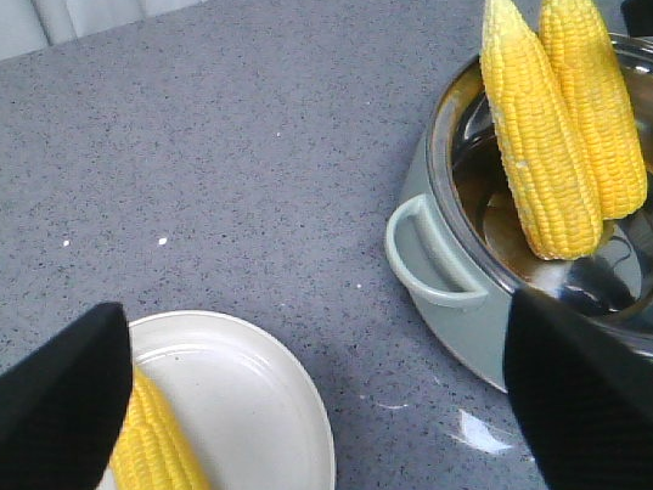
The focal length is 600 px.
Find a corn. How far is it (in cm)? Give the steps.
Position in the image: (572, 28)
Opposite edges: (563, 94), (620, 74)
Span in pixels = √((620 − 563)² + (94 − 74)²) = 60 px
Real span ≈ 3.8 cm
Depth = focal length × real span / span in pixels = 600 × 3.8 / 60 = 38.0 cm
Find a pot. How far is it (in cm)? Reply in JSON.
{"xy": [456, 247], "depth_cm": 34.4}
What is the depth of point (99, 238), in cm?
48.3
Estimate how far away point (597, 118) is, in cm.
39.9
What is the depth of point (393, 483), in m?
0.390
